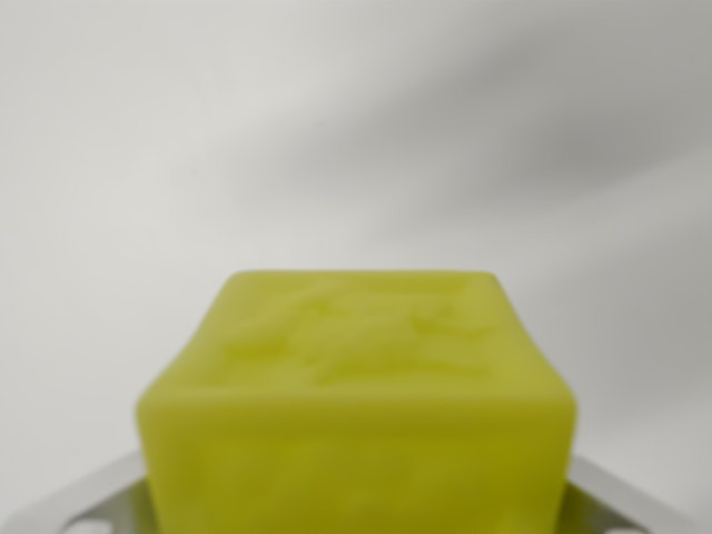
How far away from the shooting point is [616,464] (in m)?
0.35

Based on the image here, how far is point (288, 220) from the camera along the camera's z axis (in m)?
0.30

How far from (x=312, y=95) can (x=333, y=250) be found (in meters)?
0.08

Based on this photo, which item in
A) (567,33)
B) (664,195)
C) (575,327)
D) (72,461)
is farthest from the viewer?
(72,461)

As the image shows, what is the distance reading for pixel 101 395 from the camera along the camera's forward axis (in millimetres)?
333

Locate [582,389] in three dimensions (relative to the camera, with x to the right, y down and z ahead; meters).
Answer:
(0.127, 0.071, 0.330)

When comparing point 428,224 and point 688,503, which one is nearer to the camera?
point 428,224

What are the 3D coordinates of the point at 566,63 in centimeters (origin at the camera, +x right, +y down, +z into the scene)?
(9.9, -10.0, 27.8)

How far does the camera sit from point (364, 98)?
283mm

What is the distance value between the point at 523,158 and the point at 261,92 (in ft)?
0.45

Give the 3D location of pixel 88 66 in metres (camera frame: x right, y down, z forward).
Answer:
(-0.136, -0.100, 0.280)

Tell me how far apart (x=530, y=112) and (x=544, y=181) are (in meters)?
0.04

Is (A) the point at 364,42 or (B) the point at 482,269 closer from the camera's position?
(A) the point at 364,42

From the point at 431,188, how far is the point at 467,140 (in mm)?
30

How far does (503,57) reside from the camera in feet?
0.91

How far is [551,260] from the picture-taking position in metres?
0.31

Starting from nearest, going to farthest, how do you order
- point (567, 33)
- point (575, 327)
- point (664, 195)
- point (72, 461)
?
1. point (567, 33)
2. point (664, 195)
3. point (575, 327)
4. point (72, 461)

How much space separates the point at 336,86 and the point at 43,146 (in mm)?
154

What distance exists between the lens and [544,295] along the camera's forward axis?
31.3 centimetres

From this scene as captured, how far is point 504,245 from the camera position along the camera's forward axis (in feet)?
1.00

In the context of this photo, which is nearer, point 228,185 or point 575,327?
point 228,185

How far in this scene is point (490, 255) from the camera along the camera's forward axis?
30.7 centimetres

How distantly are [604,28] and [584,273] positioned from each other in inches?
4.87
